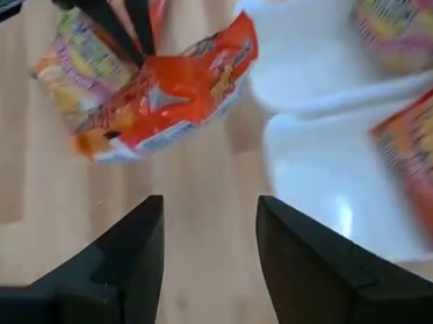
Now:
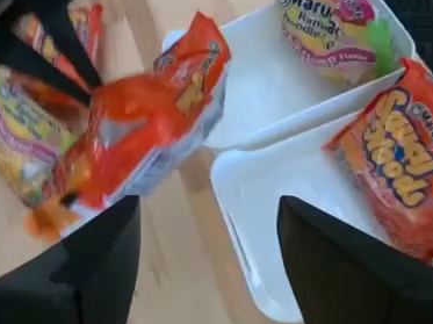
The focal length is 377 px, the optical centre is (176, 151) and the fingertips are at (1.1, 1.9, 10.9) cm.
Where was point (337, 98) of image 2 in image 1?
[397, 81]
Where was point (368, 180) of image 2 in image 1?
[409, 165]
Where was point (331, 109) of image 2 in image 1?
[388, 92]
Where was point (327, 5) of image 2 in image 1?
out of view
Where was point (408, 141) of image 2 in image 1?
out of view
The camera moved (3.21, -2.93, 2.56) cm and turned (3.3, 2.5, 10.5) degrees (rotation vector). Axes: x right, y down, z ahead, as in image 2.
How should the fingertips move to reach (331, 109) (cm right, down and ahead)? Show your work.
Same point in image 1: (388, 92)
Lens distortion: small
Corrected for the turn = (388, 92) rotated by (-3.3, -2.5, -10.5) degrees = (353, 80)
Parallax in y = 80 - 109 = -29 px
Pixels from centre = 80 - 151 = -71 px
Depth = (focal length × move down - pixels from centre × move ahead) / parallax = (377 × (-2.93) - (-71) × 2.56) / (-29) = (-1104.61 - (-181.76)) / (-29) = -922.85 / (-29) = 31.8 cm
Right of the camera = (x - centre x) × depth / focal length = (331 - 176) × 31.8 / 377 = 13.1 cm
Down from the camera = (y - centre y) × depth / focal length = (109 - 151) × 31.8 / 377 = -3.5 cm
Offset = (right, down, depth) - fingertips = (13.1, -3.5, 31.8) - (1.1, 1.9, 10.9) = (12.0, -5.4, 20.9) cm
Would closing now pinch that exact spot? no
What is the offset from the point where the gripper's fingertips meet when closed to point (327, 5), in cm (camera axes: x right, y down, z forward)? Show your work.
Same point in image 1: out of view, so can't triangulate
Estimated depth ≈ 30.7 cm
Right of the camera ≈ 12.4 cm
Down from the camera ≈ -12.0 cm
Offset = (right, down, depth) - fingertips = (12.4, -12.0, 30.7) - (1.1, 1.9, 10.9) = (11.3, -13.9, 19.8) cm
Would closing now pinch that exact spot? no
